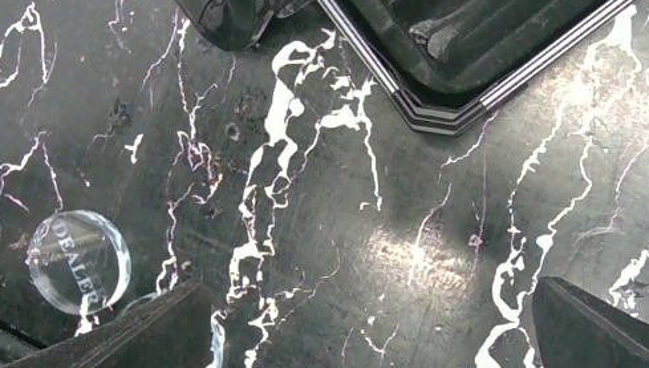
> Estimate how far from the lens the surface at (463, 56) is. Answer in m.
about 0.239 metres
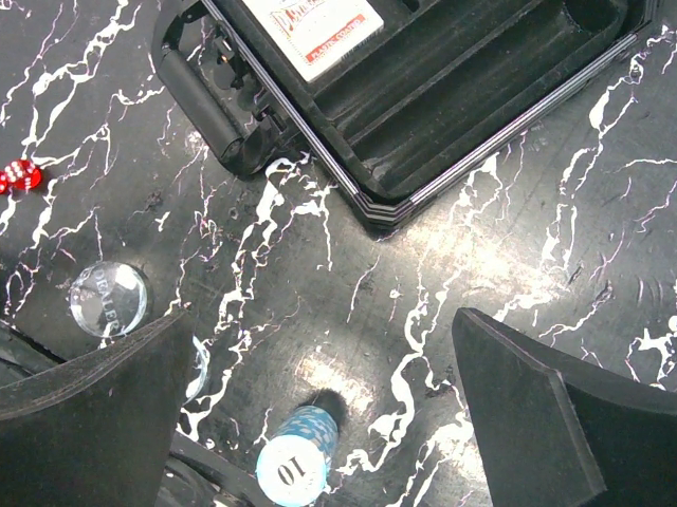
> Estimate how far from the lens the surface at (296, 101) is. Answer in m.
about 0.295 metres
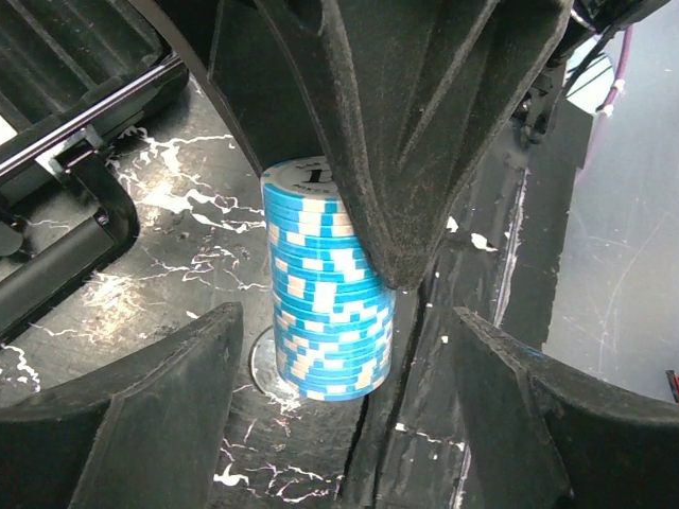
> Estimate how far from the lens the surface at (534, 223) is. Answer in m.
about 0.414 metres
